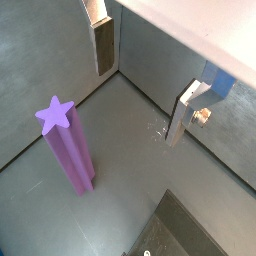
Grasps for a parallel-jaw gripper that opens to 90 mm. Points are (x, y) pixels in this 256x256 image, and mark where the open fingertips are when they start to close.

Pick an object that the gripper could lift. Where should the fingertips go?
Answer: [[40, 150], [87, 117]]

